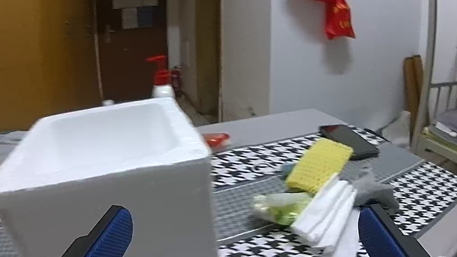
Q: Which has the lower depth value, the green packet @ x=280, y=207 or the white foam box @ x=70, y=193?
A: the white foam box
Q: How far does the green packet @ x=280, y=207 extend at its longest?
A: about 6.5 cm
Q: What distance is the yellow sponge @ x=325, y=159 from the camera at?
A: about 40.7 cm
